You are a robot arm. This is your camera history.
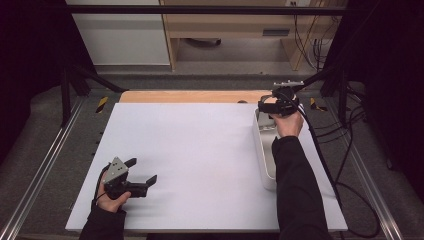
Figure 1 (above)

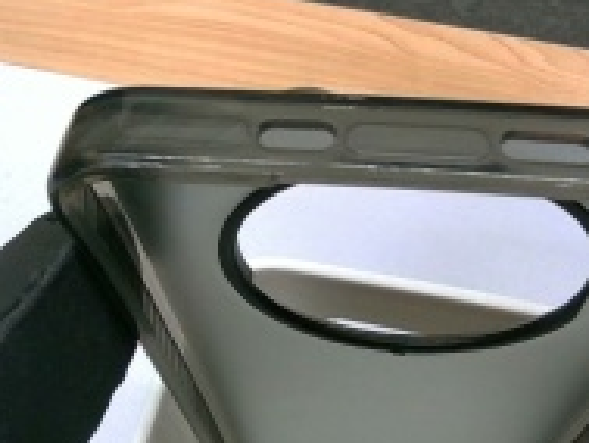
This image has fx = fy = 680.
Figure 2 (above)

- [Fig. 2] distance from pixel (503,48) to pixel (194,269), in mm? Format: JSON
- {"value_mm": 307}
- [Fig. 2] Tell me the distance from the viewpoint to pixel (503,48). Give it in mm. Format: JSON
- {"value_mm": 345}
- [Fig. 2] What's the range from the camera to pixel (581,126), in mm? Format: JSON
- {"value_mm": 60}
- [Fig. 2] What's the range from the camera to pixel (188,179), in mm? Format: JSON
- {"value_mm": 65}
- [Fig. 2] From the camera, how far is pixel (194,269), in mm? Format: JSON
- {"value_mm": 80}
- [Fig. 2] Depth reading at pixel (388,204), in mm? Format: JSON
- {"value_mm": 275}
